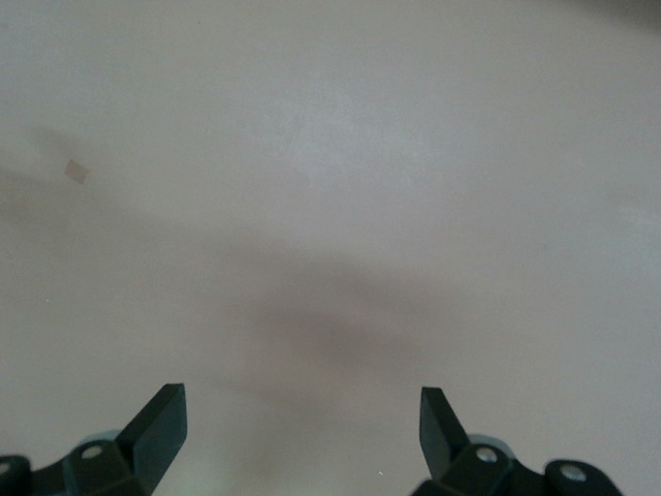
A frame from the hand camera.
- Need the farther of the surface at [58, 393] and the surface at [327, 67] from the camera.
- the surface at [58, 393]
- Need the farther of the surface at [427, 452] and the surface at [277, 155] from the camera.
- the surface at [277, 155]
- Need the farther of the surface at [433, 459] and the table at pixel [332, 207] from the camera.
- the table at pixel [332, 207]
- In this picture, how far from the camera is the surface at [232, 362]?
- about 585 millimetres
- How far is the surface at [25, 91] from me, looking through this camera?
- about 532 millimetres
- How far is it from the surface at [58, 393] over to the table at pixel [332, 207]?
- about 500 millimetres
